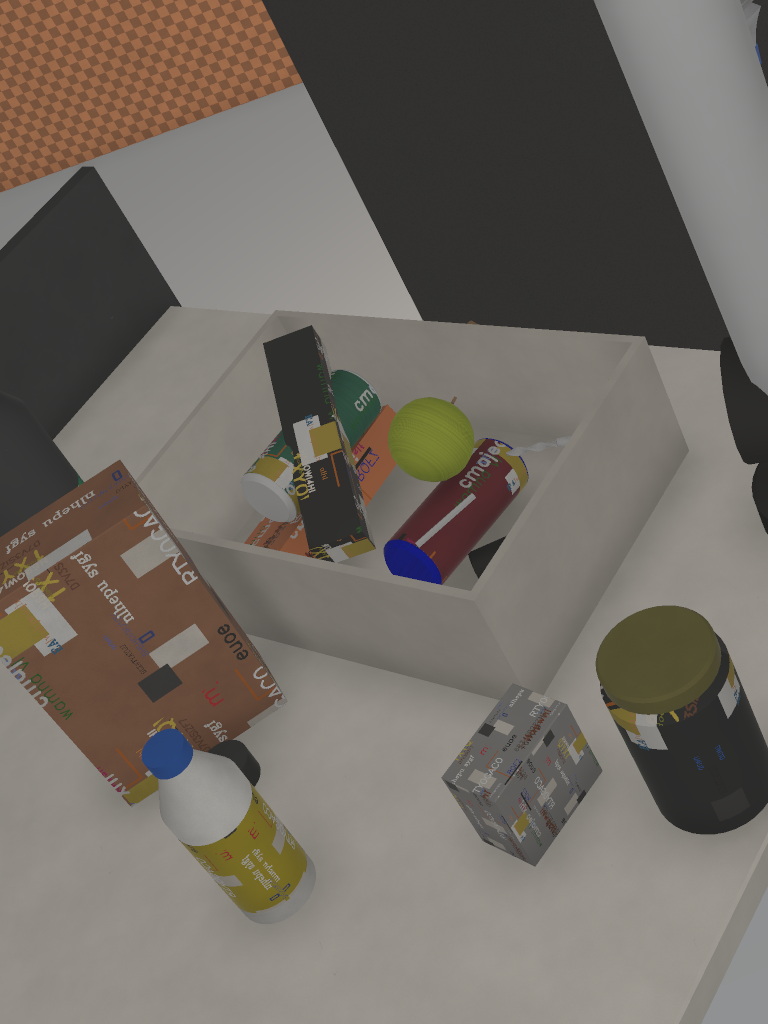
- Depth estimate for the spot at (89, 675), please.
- 110 centimeters
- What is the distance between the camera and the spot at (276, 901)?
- 103 centimeters
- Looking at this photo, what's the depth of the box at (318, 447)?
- 120 centimeters
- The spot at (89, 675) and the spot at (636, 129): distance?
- 87 centimeters
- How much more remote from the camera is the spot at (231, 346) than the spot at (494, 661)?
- 53 centimeters
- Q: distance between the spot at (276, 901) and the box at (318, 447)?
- 35 centimeters
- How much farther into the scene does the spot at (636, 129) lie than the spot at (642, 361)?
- 48 centimeters
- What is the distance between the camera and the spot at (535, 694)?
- 99 centimeters
